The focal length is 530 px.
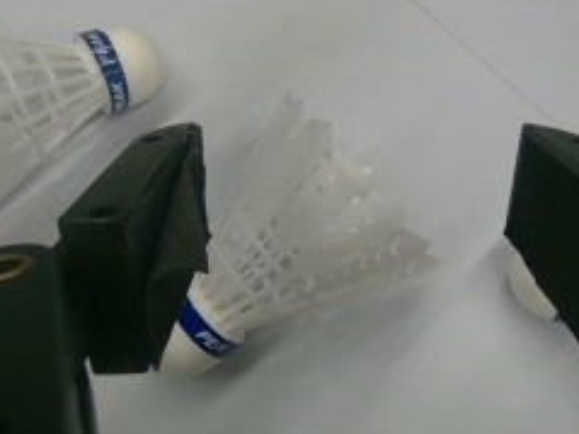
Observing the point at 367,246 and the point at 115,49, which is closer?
the point at 367,246

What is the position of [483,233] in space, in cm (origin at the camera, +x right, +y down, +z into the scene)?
(6.7, 0.6, 17.6)

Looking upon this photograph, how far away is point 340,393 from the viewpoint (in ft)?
0.529

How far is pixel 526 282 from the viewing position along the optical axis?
6.15 inches

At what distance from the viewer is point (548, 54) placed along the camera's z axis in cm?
19.8

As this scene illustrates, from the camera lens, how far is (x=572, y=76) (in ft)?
0.641

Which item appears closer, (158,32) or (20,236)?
(20,236)

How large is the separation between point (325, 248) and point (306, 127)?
0.096 ft

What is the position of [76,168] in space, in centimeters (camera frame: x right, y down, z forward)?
(-7.0, -1.6, 17.9)

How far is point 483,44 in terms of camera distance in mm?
198

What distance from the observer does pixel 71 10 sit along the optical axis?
0.196 meters

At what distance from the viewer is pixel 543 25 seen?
0.202 metres

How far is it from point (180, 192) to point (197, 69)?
107 millimetres

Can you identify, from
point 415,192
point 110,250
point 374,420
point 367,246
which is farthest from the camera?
point 415,192

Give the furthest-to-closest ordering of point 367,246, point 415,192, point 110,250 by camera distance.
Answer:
point 415,192, point 367,246, point 110,250

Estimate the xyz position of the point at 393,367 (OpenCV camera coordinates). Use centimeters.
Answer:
(3.3, 4.7, 16.4)

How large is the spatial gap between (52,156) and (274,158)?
8.9 cm

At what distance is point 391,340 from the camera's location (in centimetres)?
16.6

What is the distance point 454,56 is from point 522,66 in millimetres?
27

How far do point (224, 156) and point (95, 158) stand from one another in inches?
1.66

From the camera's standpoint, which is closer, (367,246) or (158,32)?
(367,246)

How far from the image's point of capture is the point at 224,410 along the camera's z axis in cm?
15.9

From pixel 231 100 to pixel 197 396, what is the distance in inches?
3.88
